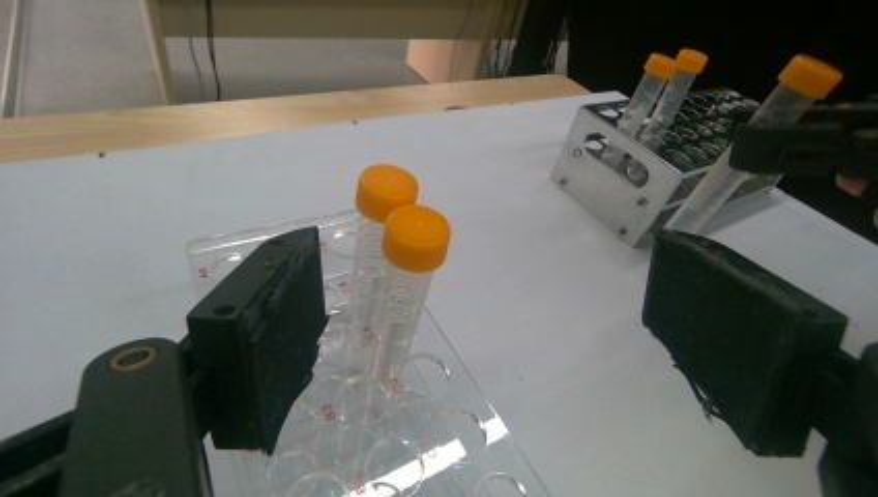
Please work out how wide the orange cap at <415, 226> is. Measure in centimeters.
~2.0cm

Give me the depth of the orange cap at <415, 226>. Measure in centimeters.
~13.8cm

